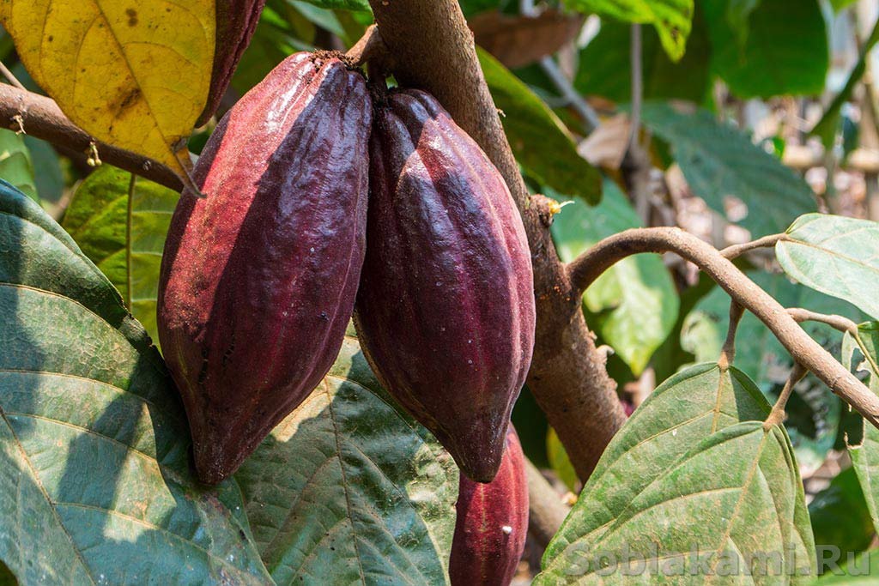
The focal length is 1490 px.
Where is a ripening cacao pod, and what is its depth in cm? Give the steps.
Position in the image: (267, 256)
Edges: (208, 481), (320, 57)
Span in the image = √((320 - 208)² + (481 - 57)²) = 439 px
Actual span ≈ 17.0 cm
Distance from the camera = focal length · actual span / span in the image = 1490 · 17.0 / 439 = 57.7 cm
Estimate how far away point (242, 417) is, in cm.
58.3
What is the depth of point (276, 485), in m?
0.664
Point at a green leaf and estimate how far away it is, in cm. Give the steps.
Position in the image: (688, 480)
Edges: (545, 553), (785, 435)
Span in the image = √((785 - 545)² + (553 - 435)²) = 267 px
Actual span ≈ 11.6 cm
Distance from the camera = focal length · actual span / span in the image = 1490 · 11.6 / 267 = 64.7 cm
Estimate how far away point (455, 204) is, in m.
0.600
